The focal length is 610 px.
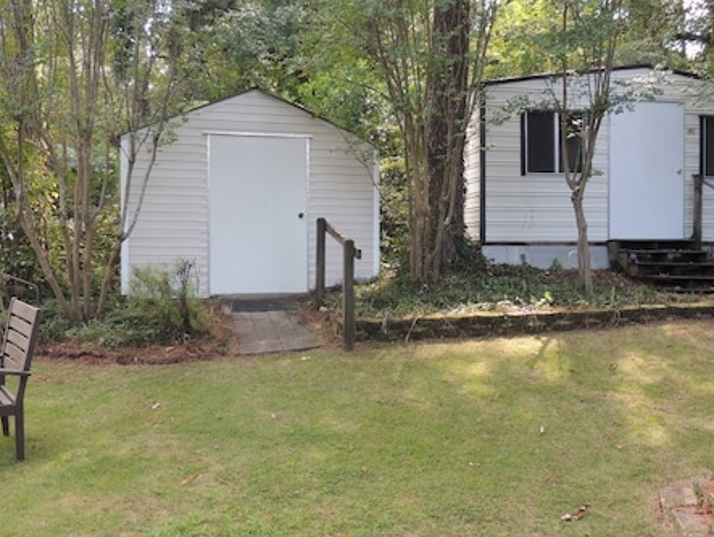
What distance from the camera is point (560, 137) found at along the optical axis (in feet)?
31.3

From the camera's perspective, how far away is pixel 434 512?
9.88 ft

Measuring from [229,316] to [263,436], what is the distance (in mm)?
3416

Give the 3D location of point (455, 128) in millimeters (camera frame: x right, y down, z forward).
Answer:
(1325, -1882, 8005)

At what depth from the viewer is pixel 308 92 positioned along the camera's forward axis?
31.0 ft

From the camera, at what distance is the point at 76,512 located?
3.08 metres

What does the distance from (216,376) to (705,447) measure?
379cm

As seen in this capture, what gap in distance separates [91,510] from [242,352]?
3.06 metres

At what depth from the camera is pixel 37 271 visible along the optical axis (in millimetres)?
7710

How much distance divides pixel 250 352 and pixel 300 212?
8.94ft

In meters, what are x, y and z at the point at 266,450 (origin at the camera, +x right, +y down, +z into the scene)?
(-0.55, 1.12, 3.81)

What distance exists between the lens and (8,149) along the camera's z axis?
6817mm

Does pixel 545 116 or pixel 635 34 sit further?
pixel 545 116

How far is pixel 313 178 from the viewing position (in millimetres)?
8344

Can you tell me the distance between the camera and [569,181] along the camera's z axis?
7.71 m

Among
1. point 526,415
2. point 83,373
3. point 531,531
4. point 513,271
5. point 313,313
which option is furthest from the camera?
point 513,271

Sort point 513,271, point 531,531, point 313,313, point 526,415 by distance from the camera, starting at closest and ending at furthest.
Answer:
point 531,531, point 526,415, point 313,313, point 513,271

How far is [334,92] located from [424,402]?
4553mm

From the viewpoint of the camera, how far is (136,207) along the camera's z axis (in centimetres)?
791

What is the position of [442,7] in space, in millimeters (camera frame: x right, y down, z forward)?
(998, -3035, 6895)

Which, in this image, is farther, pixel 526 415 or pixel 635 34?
pixel 635 34

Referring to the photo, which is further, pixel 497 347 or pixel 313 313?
pixel 313 313

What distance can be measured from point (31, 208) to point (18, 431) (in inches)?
170
